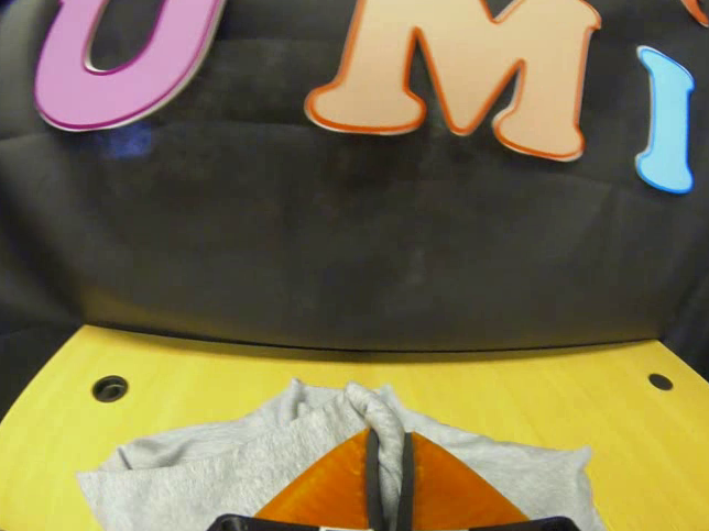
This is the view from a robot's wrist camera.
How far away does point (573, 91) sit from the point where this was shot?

around 0.299m

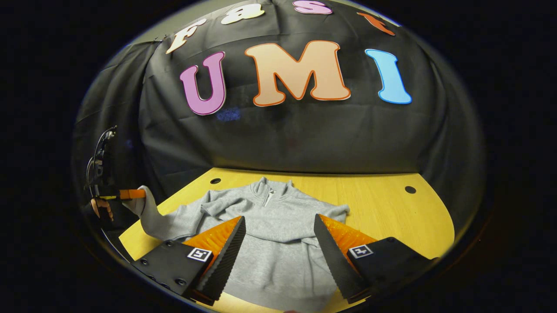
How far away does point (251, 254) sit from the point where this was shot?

around 0.236m

